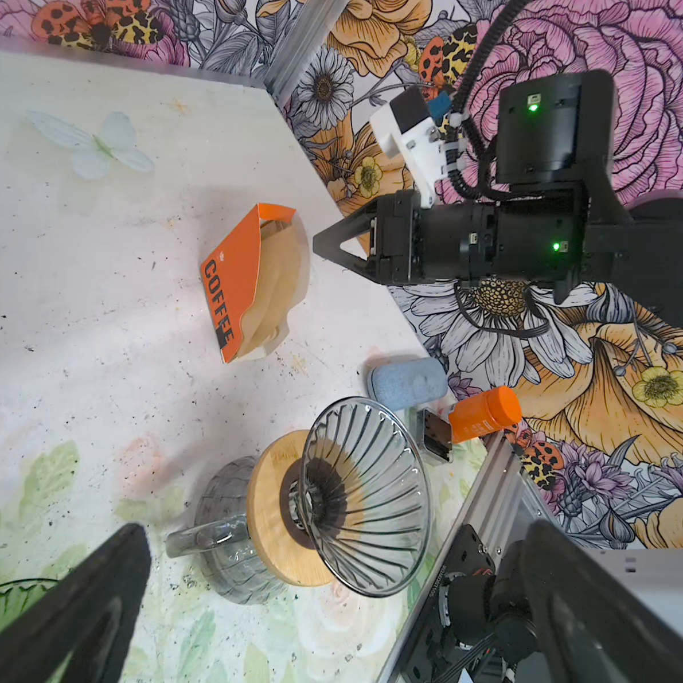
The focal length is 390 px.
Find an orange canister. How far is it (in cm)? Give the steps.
Location: (484, 414)
Edge pixels: (451, 424), (519, 402)
Size in the image = √((519 − 451)² + (424 − 402)²) = 71 px
True size ≈ 9.8 cm
Depth = focal length × true size ÷ size in the image = 390 × 9.8 ÷ 71 = 53.8 cm
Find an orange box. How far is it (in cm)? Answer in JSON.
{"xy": [255, 273], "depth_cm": 36.3}
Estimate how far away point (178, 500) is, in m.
0.330
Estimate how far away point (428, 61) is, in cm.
58.5
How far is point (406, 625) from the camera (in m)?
0.417
